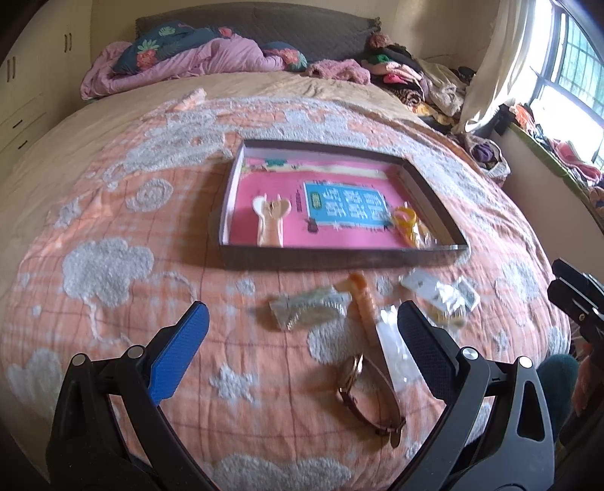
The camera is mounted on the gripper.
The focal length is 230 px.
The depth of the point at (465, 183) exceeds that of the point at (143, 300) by 0.283 metres.
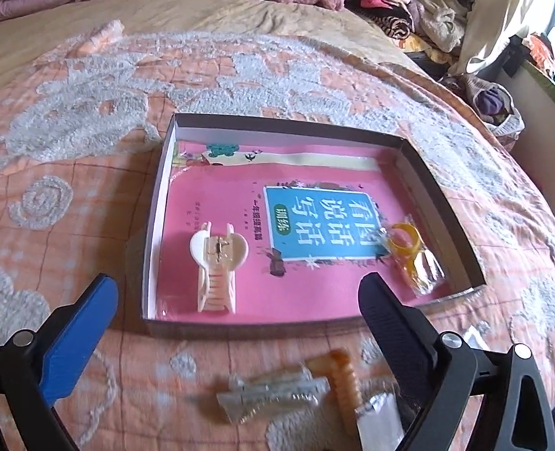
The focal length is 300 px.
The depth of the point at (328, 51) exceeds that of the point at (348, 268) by 0.377 metres.
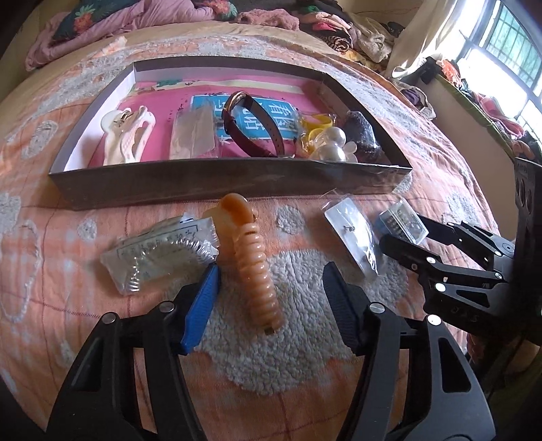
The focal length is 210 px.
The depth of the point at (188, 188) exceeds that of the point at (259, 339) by 0.022 metres.
